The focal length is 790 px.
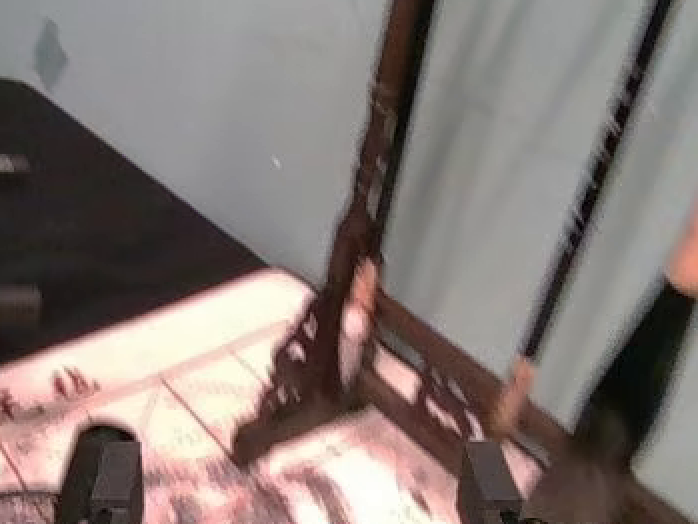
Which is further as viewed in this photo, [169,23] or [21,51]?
[21,51]

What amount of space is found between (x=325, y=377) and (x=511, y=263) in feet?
0.41

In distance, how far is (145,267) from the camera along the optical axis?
550 millimetres

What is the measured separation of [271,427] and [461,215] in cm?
16.3

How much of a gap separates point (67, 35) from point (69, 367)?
0.41 meters

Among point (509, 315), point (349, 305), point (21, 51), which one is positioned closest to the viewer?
point (349, 305)

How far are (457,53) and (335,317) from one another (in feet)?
0.54

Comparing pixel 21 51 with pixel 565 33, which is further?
pixel 21 51

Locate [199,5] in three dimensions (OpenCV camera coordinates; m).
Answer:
(-0.113, -0.194, 0.577)

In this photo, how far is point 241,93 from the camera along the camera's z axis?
0.57 meters

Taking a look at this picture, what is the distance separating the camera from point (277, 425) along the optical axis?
15.89 inches

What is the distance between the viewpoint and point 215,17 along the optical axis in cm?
56.8

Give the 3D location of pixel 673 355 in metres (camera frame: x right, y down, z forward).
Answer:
(0.100, 0.029, 0.259)

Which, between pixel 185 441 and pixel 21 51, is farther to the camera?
pixel 21 51

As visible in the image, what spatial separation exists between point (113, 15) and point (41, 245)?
0.775 ft

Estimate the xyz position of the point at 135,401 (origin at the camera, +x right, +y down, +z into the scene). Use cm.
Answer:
(-12.1, 7.9, 44.0)

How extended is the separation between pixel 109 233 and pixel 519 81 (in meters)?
0.32

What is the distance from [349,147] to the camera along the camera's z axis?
50.8cm

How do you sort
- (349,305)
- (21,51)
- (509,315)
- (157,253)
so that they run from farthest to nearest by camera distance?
(21,51)
(157,253)
(509,315)
(349,305)

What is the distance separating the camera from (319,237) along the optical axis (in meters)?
0.55

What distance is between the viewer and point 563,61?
1.292 ft

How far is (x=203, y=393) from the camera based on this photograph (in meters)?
0.46

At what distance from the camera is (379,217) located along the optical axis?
1.160 feet
